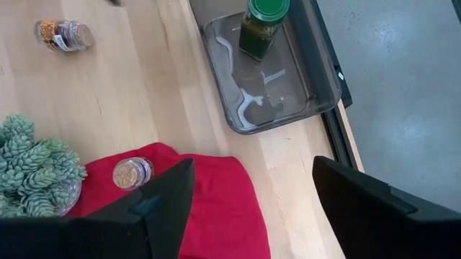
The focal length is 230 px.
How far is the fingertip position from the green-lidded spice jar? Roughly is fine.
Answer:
approximately 8in
